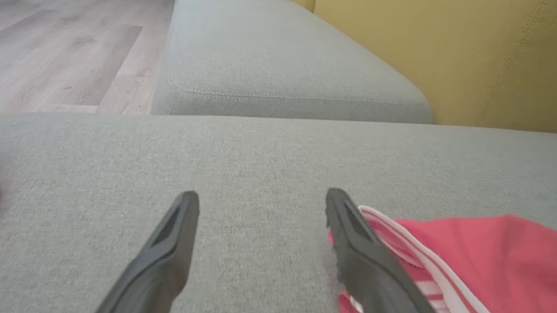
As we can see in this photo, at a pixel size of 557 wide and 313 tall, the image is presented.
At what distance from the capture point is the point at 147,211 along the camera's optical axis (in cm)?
23.7

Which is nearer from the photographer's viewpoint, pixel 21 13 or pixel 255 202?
pixel 255 202

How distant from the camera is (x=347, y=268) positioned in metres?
0.082

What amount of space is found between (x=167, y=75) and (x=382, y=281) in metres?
0.619

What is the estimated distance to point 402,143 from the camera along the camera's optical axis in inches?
15.74

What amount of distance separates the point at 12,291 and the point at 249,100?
1.481 ft

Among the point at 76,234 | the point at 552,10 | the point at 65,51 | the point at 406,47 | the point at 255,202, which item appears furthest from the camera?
the point at 65,51

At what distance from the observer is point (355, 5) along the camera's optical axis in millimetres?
1143

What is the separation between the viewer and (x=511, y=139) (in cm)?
47.0

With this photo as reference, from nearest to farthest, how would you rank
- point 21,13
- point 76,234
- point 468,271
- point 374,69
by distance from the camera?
point 468,271
point 76,234
point 374,69
point 21,13

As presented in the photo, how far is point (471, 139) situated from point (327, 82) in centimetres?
28.0

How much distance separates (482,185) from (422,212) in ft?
0.328

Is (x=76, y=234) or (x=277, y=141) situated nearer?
(x=76, y=234)

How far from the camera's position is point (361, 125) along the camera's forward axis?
0.443m

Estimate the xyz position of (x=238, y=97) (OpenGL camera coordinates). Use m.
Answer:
(-0.071, 0.103, -0.569)

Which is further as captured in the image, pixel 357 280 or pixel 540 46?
pixel 540 46

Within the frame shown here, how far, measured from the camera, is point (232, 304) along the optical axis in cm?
18.5

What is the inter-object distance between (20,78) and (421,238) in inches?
62.18

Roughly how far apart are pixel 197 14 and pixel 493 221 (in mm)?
945

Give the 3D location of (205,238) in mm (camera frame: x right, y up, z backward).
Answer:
(-52, -58, -223)

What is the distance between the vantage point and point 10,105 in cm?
103.4

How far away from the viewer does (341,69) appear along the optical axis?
2.240ft

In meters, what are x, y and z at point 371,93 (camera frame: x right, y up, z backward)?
(0.179, 0.123, -0.647)
